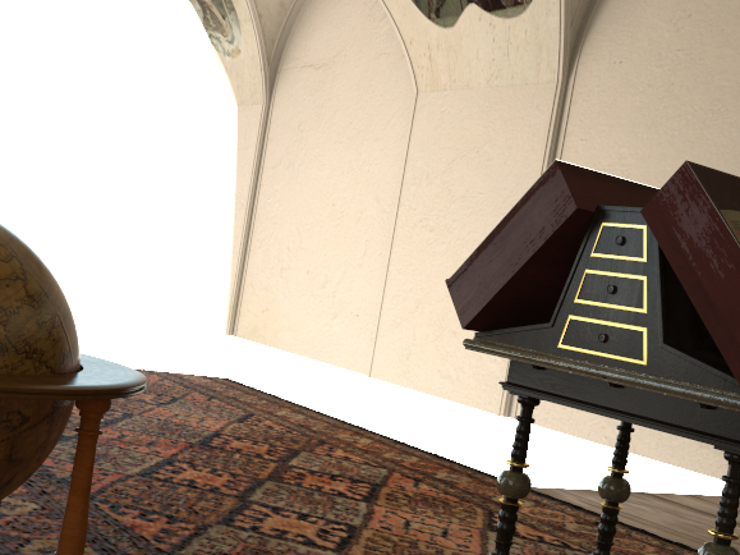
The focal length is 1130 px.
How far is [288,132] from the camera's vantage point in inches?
785

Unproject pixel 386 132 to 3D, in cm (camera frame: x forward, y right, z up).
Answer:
(1731, 26, 218)

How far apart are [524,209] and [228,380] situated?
27.5ft

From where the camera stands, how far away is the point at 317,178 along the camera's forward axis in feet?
61.9

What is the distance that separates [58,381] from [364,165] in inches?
590

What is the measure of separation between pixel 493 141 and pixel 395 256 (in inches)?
97.2

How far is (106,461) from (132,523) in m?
1.55

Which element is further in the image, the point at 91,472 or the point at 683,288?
the point at 683,288

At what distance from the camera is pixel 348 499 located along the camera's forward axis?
691cm

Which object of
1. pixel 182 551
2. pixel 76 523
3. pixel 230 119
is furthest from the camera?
pixel 230 119

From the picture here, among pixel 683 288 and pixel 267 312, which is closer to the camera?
pixel 683 288

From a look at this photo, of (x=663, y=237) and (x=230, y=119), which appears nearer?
(x=663, y=237)

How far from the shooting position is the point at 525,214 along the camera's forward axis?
466 cm

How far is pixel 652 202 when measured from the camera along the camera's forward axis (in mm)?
4080

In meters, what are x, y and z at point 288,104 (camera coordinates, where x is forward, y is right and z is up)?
(20.07, -1.40, 2.99)

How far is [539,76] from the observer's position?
14312 millimetres

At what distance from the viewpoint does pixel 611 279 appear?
171 inches

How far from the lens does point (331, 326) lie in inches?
702

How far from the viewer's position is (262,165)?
809 inches

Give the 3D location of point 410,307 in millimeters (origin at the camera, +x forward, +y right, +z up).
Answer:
(15961, 579, -425)

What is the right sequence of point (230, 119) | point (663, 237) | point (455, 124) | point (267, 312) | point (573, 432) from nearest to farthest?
1. point (663, 237)
2. point (573, 432)
3. point (455, 124)
4. point (267, 312)
5. point (230, 119)

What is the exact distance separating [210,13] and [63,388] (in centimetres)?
1907

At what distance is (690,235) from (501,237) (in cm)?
104
